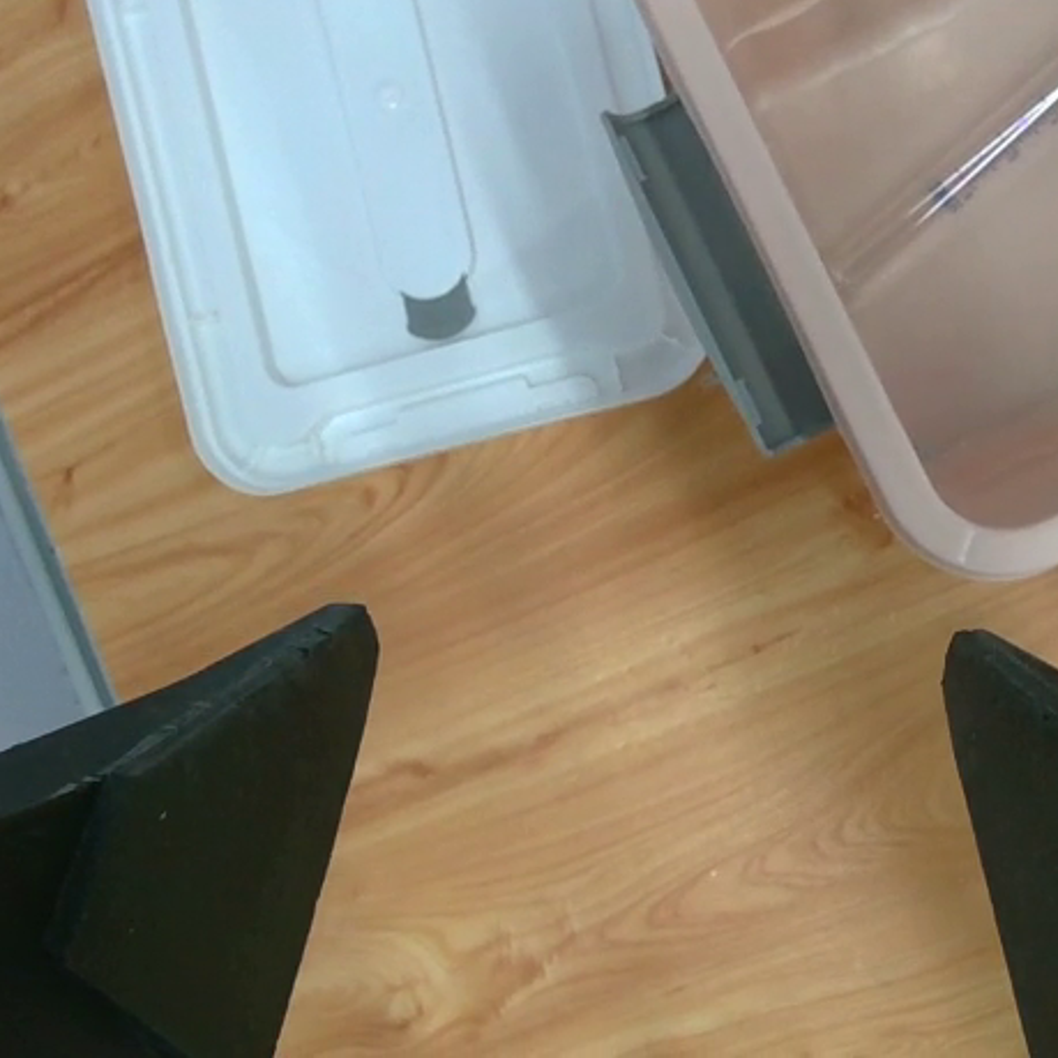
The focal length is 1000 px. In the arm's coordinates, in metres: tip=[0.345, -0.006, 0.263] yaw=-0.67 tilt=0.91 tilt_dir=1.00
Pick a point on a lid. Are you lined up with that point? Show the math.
Lid: at (420, 303)
Spot straight below the gripper: (738, 583)
Gap right in the image ≈ -0.130 m
Gap up in the image ≈ 0.110 m
Image right, in the arm's axes = (cos(yaw), sin(yaw)) = (cos(-0.67), sin(-0.67)) = (0.784, -0.621)
Image up, in the arm's axes = (-sin(yaw), cos(yaw)) = (0.621, 0.784)
Move = gap right × image right + gap up × image up = -0.130 × (0.784, -0.621) + 0.110 × (0.621, 0.784) = (-0.034, 0.167) m
New position = tip + move = (0.345, -0.006) + (-0.034, 0.167) = (0.311, 0.161) m
Length of the move = √((-0.034)² + 0.167²) = 0.170 m
Lined up (within 0.02 m)? 0.170 ≥ 0.02, so no
